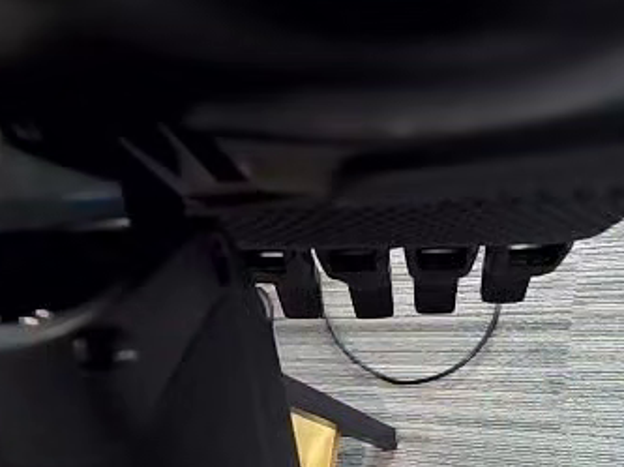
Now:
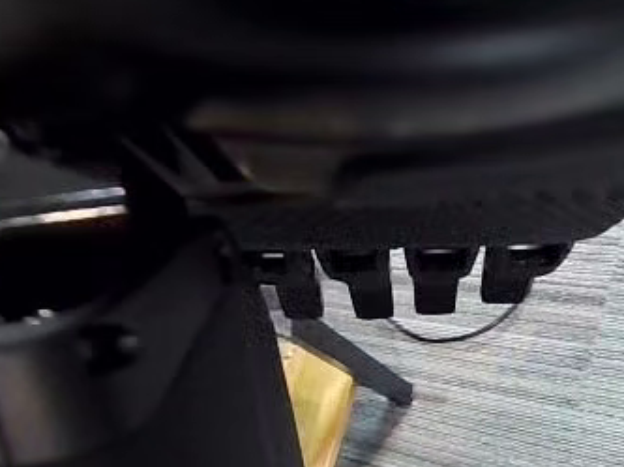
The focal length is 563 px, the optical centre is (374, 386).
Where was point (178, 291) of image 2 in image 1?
on the gripper
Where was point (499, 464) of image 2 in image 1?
out of view
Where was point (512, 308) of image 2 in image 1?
[483, 342]
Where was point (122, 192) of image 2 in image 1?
on the gripper
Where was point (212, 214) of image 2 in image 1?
on the gripper
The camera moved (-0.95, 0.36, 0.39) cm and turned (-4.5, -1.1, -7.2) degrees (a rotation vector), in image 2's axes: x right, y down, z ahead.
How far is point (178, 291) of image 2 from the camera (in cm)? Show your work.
Same point in image 1: it moves with the camera, so can't triangulate
Estimated depth ~ 5.4 cm
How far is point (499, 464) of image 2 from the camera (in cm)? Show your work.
Same point in image 1: out of view, so can't triangulate
Estimated depth ~ 60.8 cm
